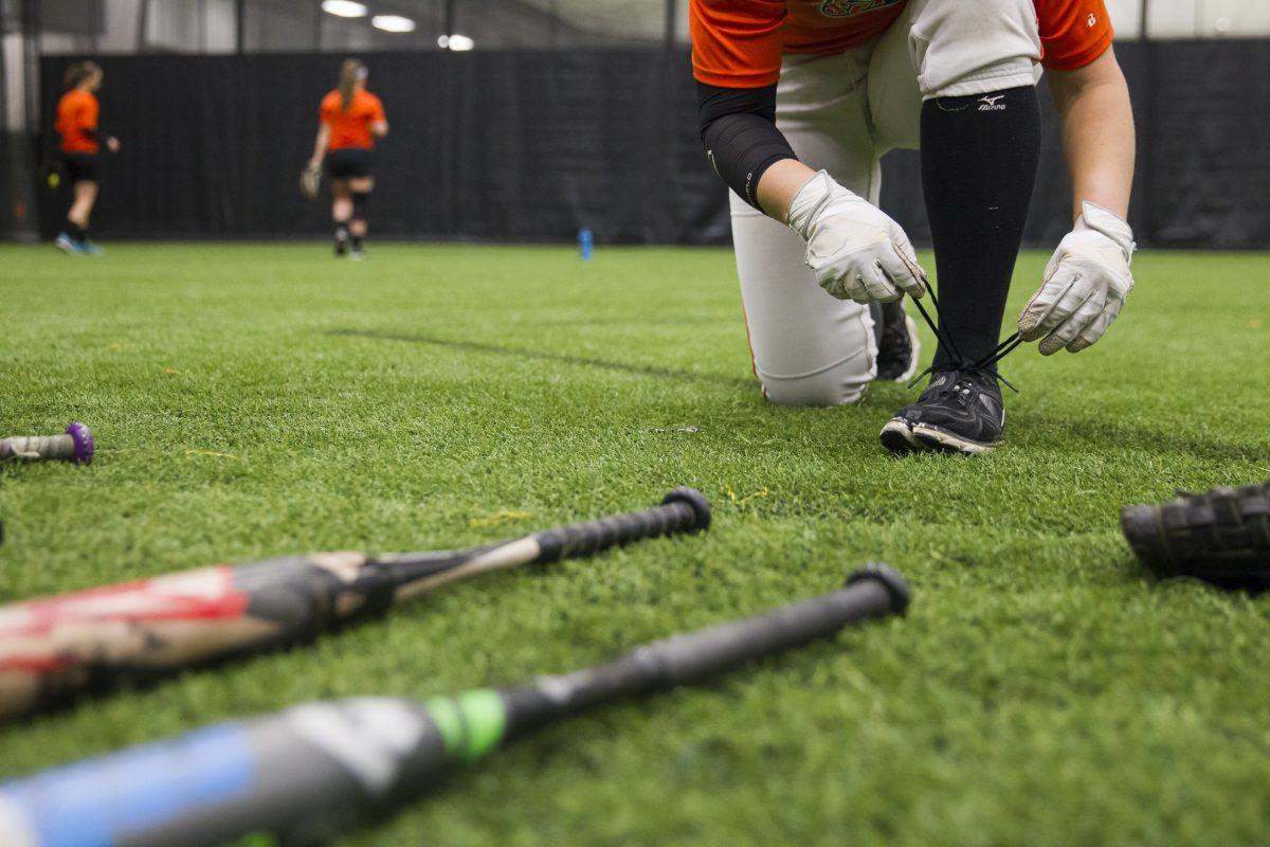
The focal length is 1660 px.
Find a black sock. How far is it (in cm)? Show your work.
Position in the image: (978, 209)
Edge pixels: (965, 361), (989, 94)
Size in the image = √((989 − 965)² + (361 − 94)²) = 268 px
Actual size ≈ 34.3 cm
Distance from the camera = focal length × actual size / size in the image = 1660 × 34.3 / 268 = 212.5 cm
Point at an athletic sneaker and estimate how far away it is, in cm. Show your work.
Position in the image: (950, 414)
Edge pixels: (882, 442), (999, 394)
Size in the image = √((999 − 882)² + (442 − 394)²) = 126 px
Actual size ≈ 15.8 cm
Distance from the camera = focal length × actual size / size in the image = 1660 × 15.8 / 126 = 208.2 cm
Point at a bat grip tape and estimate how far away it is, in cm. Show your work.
Position in the image: (628, 527)
Edge pixels: (540, 548), (709, 505)
Size in the image = √((709 − 540)² + (548 − 505)²) = 174 px
Actual size ≈ 17.0 cm
Distance from the camera = focal length × actual size / size in the image = 1660 × 17.0 / 174 = 162.2 cm
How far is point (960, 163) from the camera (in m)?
2.131
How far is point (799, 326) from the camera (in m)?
2.409
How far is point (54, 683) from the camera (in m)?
1.284
